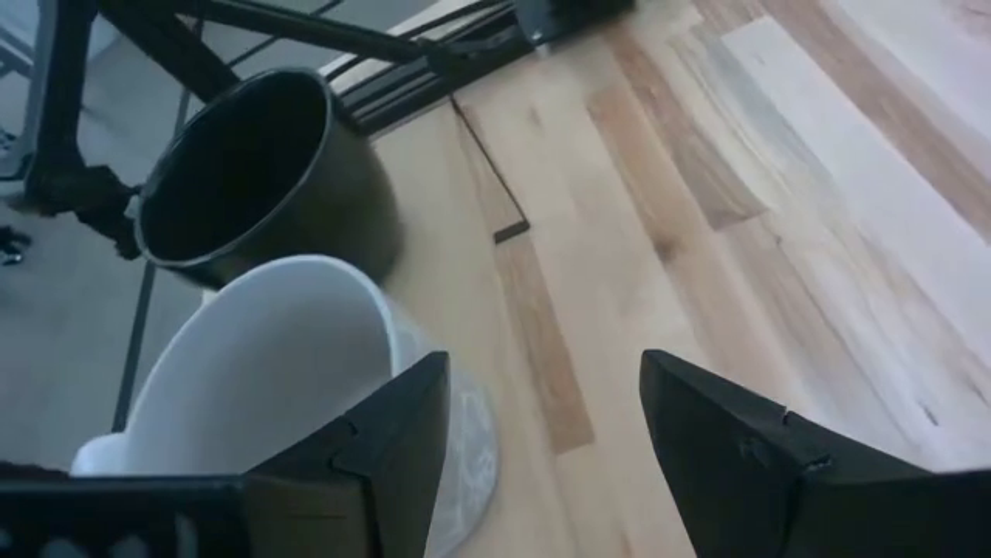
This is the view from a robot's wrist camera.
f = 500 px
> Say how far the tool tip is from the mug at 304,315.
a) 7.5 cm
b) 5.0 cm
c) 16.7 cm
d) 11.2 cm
d)
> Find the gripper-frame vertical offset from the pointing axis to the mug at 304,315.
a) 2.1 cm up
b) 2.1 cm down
b)
